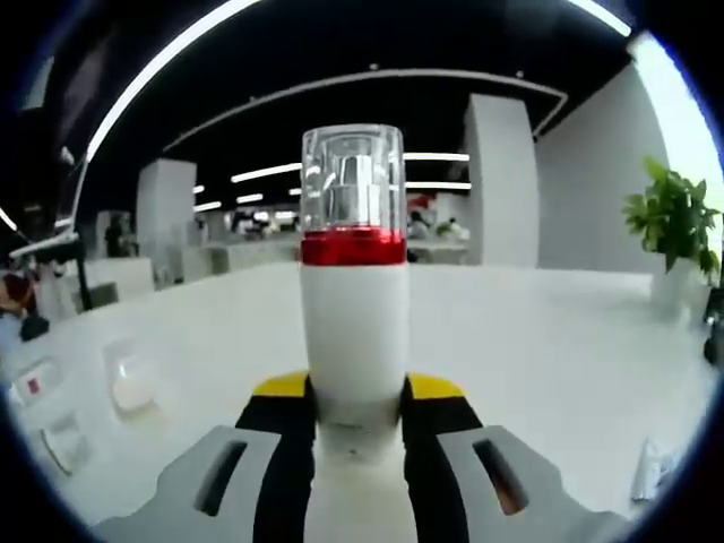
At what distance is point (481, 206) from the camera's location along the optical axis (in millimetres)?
2408

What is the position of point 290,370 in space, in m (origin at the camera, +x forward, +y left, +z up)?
(0.222, 0.070, -0.102)

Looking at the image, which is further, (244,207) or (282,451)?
(244,207)

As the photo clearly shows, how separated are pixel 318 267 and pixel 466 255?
3.13 m

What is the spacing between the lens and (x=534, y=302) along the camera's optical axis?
0.43 m

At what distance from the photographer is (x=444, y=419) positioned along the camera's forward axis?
0.07 m

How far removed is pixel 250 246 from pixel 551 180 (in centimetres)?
389.5

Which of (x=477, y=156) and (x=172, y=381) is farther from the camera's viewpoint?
(x=477, y=156)

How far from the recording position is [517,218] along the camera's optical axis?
228.1 cm

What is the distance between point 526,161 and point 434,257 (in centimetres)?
169.7

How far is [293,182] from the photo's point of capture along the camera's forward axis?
4295 millimetres

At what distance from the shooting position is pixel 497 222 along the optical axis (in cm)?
235.3

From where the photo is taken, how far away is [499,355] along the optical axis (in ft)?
0.77

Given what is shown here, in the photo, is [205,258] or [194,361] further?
[205,258]

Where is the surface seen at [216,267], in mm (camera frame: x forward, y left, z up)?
(3108, 2110, 39)

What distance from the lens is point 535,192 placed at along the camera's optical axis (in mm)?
2164

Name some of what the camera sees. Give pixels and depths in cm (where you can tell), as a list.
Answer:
- plant (673,221)
- white pump bottle (353,306): 8.0 cm

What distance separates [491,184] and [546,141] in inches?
46.76
